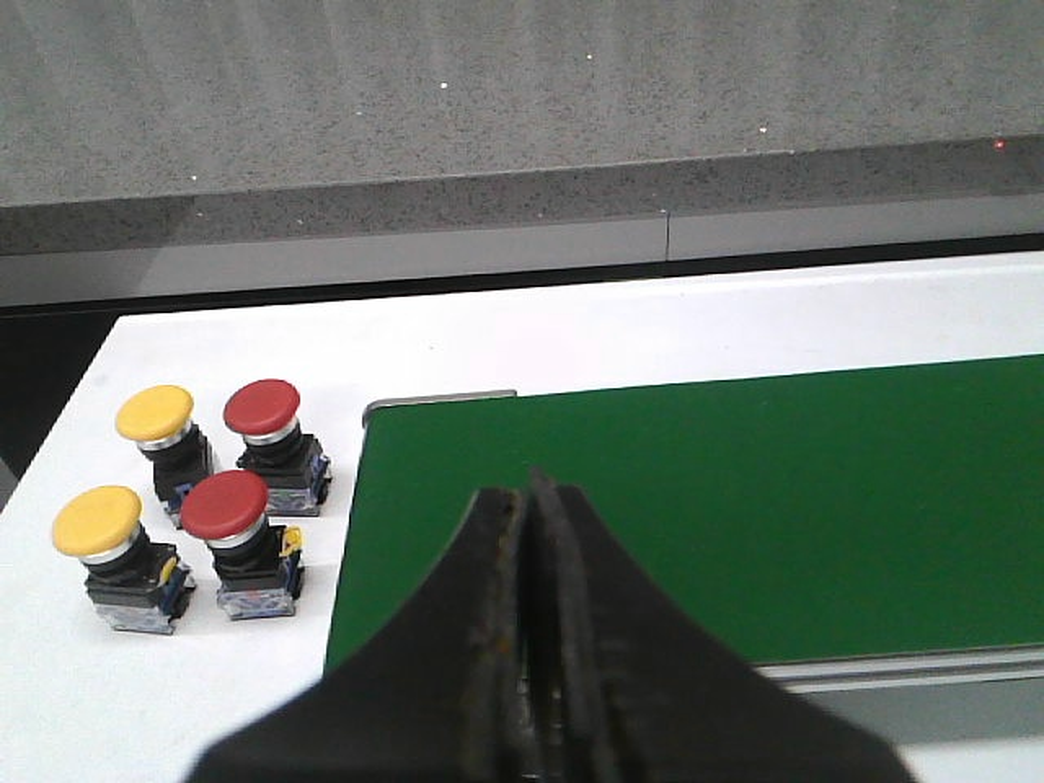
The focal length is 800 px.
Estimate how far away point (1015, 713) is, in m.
0.327
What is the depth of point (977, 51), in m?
0.613
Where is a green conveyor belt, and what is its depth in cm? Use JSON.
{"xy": [824, 514], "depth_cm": 33.6}
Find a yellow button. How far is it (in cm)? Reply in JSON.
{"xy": [100, 517], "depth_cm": 35.7}
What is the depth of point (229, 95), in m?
0.671
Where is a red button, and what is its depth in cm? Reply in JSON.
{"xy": [263, 406], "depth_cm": 40.7}
